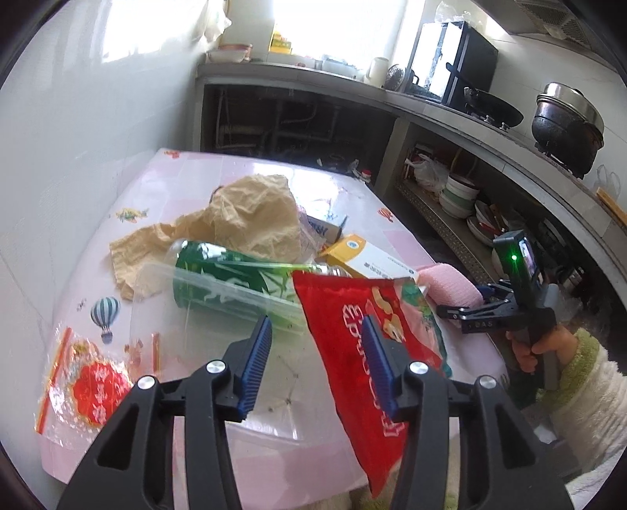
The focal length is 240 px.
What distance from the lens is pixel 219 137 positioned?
1379mm

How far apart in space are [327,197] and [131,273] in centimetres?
39.4

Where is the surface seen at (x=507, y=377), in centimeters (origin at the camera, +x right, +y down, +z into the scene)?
(27.9, 16.3, 23.4)

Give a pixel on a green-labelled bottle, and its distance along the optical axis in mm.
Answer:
[235, 277], 208 mm

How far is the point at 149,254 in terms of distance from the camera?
0.266m

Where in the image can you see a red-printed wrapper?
[90,385]

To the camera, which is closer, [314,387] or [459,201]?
[314,387]

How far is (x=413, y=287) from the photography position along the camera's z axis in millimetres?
243

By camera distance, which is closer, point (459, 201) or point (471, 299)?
point (471, 299)

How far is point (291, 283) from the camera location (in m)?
0.218

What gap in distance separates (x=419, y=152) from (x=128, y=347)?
1261 millimetres

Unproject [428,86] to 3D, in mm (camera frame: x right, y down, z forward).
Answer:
(867, -1338, 1301)

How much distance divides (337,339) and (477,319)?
20.8cm

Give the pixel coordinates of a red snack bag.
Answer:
(353, 345)

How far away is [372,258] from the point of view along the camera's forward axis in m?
0.315

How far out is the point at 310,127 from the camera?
1349 millimetres

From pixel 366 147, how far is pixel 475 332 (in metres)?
1.517

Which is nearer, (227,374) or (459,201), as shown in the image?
(227,374)

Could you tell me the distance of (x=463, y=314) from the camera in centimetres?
26.3

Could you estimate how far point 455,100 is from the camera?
2.828ft

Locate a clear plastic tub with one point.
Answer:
(220, 310)
